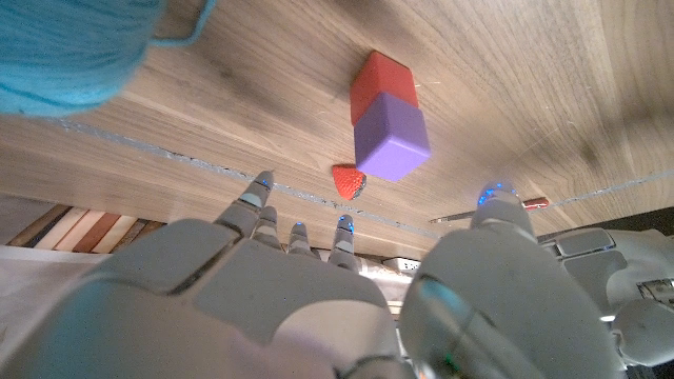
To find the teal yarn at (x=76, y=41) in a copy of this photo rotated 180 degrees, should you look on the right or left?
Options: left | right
right
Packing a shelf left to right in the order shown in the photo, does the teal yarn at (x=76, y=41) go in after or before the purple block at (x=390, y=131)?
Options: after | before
before
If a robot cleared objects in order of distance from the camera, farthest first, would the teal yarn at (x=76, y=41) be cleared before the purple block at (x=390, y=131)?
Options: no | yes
no
